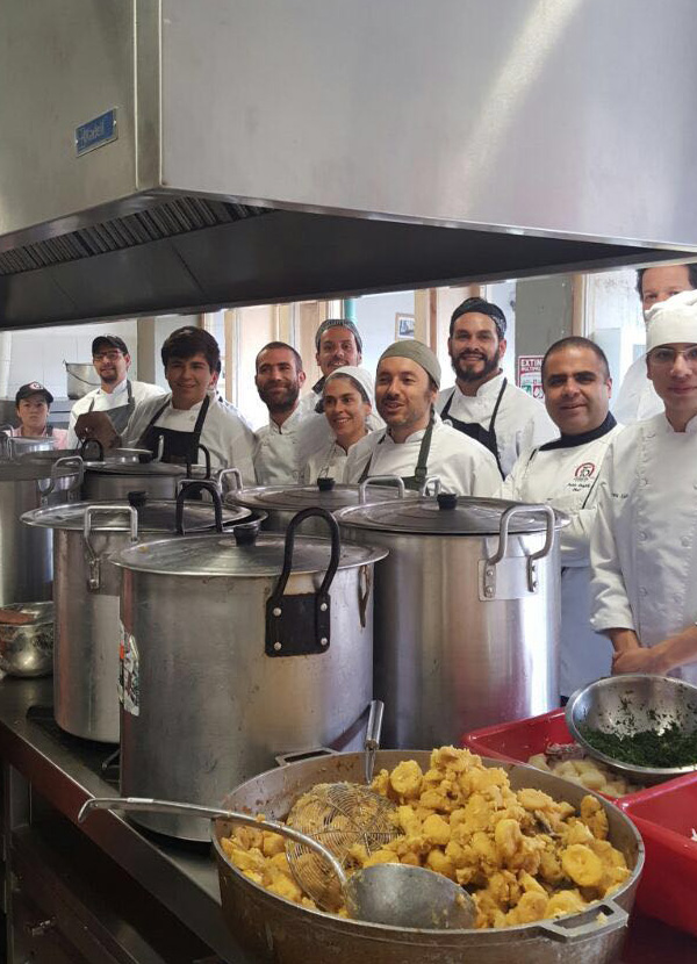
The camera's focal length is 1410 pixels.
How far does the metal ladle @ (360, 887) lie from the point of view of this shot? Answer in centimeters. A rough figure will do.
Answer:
Approximately 175 cm.
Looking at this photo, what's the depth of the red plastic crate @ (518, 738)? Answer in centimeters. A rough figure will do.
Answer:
The camera is 223 cm from the red plastic crate @ (518, 738).
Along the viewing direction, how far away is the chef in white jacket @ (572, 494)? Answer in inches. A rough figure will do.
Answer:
It's about 145 in away.
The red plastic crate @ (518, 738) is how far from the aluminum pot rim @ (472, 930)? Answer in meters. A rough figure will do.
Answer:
They're about 0.62 m apart.
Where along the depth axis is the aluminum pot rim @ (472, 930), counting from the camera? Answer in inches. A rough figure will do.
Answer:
Somewhere near 64 in.
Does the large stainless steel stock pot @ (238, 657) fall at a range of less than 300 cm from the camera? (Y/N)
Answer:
Y
